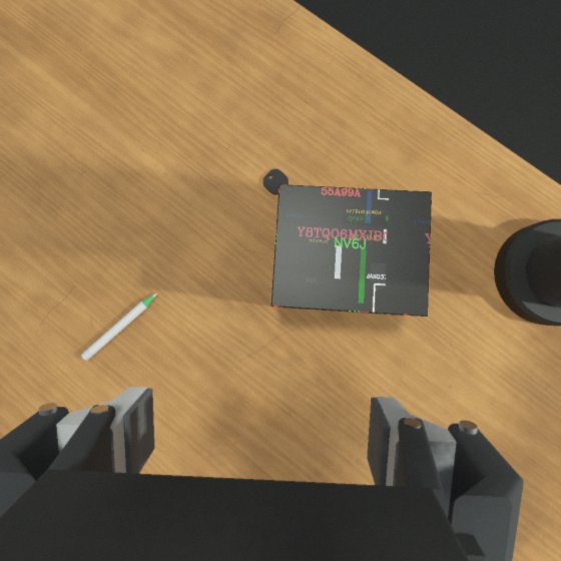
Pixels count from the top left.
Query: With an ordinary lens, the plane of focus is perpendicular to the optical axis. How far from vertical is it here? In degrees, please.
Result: 85
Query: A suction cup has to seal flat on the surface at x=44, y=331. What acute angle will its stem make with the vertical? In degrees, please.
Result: 0
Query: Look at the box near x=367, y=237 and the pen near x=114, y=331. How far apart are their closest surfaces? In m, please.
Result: 0.11
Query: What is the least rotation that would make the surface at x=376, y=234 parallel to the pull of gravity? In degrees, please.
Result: 90
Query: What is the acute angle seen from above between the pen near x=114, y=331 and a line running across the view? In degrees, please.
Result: 42
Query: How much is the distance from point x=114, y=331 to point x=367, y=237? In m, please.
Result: 0.23
